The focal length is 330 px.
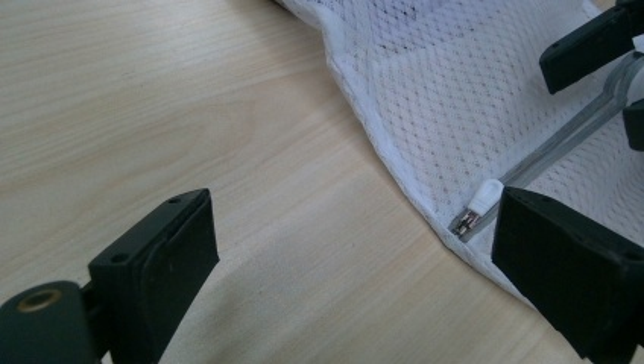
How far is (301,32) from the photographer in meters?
0.21

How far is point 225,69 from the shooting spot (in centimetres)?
18.1

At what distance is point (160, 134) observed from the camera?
0.16 m

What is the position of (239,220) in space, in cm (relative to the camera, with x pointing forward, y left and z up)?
(14.5, 3.6, -1.7)

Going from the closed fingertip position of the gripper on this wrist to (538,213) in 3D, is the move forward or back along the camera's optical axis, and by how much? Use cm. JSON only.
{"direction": "back", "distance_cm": 3.6}

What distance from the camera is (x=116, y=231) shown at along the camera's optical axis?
0.13 meters

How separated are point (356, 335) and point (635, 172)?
0.20 metres

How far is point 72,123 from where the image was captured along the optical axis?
0.493 ft

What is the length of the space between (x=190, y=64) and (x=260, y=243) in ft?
0.35

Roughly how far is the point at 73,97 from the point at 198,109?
57mm

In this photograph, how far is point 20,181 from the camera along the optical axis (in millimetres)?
135

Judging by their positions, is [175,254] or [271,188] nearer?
[175,254]

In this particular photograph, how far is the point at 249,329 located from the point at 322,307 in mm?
30

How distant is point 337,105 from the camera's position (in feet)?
0.61

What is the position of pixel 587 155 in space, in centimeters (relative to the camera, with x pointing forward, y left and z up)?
(19.2, -15.5, 1.6)

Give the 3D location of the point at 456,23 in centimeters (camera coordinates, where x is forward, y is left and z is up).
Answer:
(21.8, -8.9, 10.6)

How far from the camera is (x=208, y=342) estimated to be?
122mm

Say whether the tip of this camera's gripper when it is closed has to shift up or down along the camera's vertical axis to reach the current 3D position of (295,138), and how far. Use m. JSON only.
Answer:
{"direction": "up", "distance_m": 0.030}

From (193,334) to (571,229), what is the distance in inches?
4.84

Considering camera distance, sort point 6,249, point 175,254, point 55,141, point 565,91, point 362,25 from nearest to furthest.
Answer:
point 175,254 < point 6,249 < point 55,141 < point 362,25 < point 565,91

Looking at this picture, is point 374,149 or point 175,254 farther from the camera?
point 374,149

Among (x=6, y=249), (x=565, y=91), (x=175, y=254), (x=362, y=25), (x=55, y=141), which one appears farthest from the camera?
(x=565, y=91)

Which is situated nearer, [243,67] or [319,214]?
[319,214]

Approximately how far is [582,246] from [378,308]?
0.09 meters

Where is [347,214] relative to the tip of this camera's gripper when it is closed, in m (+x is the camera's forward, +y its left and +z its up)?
(0.042, -0.002, -0.008)

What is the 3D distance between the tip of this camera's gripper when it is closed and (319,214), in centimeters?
4.2

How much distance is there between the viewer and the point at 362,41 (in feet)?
0.59
